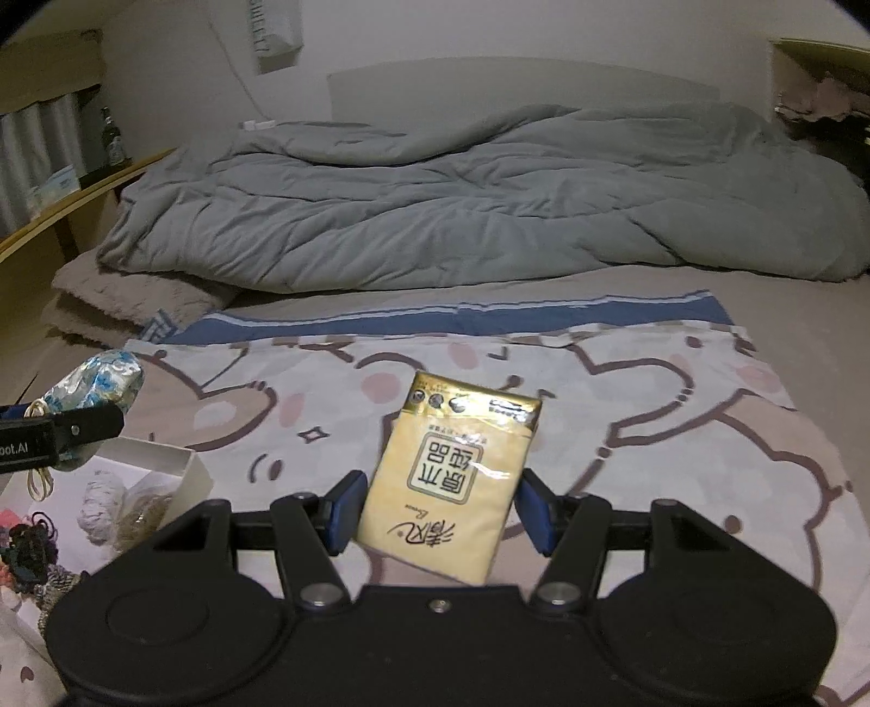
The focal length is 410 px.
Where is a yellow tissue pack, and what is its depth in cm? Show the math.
Position in the image: (445, 482)
Opposite edges: (418, 566), (476, 386)
Size in pixels = sqrt((476 - 418)^2 + (566 - 386)^2) = 189 px
Physical size ≈ 6.3 cm
Distance from the camera = focal length * physical size / size in pixels = 410 * 6.3 / 189 = 13.7 cm
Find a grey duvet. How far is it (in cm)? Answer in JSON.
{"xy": [530, 192], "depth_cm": 66.8}
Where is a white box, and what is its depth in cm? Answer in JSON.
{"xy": [143, 457], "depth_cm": 36.8}
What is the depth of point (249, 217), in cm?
63.7
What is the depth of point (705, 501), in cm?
29.3
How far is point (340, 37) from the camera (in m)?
0.795
